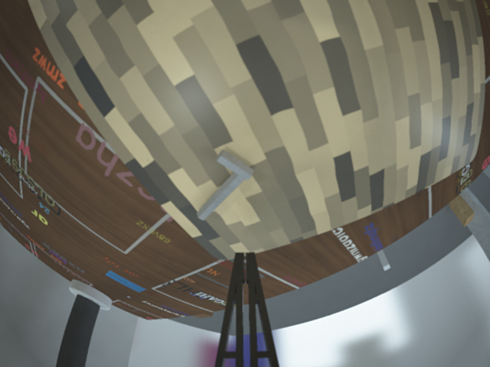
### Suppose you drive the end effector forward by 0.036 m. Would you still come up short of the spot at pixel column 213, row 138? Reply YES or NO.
NO

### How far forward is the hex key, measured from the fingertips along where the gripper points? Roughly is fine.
0.01 m

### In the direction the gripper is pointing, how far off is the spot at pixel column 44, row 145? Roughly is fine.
0.02 m

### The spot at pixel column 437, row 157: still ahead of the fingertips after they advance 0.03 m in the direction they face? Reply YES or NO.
NO

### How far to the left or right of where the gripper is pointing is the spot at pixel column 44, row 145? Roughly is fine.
Left 0.13 m

